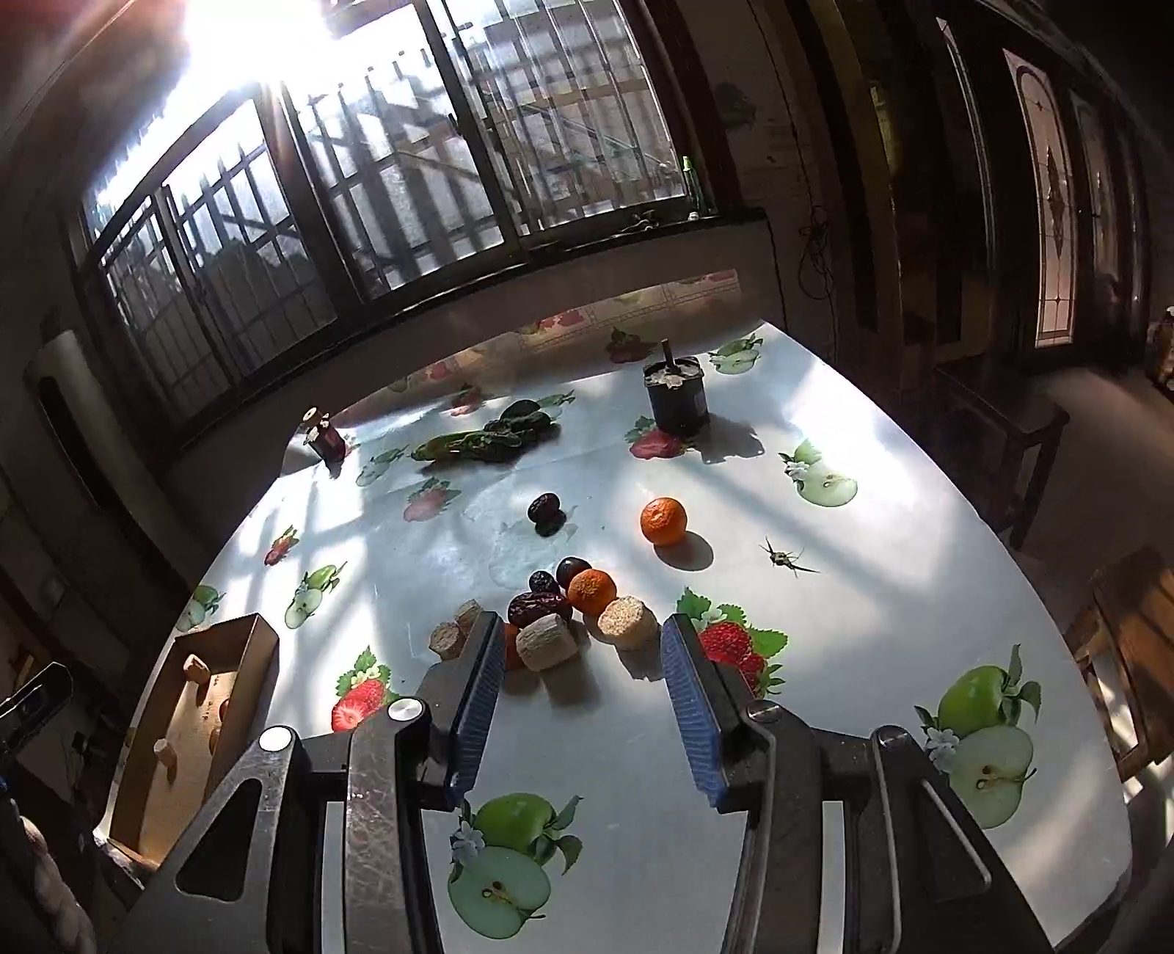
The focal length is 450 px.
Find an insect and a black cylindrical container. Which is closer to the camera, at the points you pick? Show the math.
Insect: at (780, 558), depth ≈ 28.4 cm
Black cylindrical container: at (674, 385), depth ≈ 41.1 cm
Compare the depths: 28.4 < 41.1
Closer to the camera: insect
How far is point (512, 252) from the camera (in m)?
1.226
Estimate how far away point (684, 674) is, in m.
0.094
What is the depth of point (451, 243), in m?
1.224
